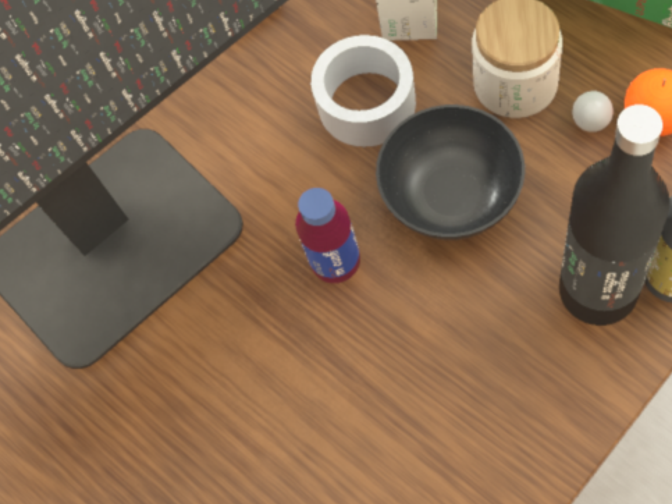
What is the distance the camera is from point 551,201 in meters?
1.01

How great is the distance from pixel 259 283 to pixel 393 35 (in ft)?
0.99

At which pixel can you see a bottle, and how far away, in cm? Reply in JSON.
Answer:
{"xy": [327, 237], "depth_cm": 92.6}

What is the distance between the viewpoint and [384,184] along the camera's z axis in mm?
1008

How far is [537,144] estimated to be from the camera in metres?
1.04

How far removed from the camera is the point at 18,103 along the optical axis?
2.725ft

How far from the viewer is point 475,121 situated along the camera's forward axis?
1.02 m

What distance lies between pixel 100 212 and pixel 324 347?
0.810ft

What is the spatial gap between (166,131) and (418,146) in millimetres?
264

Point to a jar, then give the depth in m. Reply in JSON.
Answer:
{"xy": [516, 56], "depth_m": 0.974}

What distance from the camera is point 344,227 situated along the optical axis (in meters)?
0.93

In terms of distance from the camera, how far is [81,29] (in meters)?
0.82

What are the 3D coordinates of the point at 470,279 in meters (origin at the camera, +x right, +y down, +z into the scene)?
(0.129, 0.026, 0.992)

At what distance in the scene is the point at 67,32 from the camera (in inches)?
32.08

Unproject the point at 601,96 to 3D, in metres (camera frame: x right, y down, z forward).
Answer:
(0.261, -0.153, 1.010)
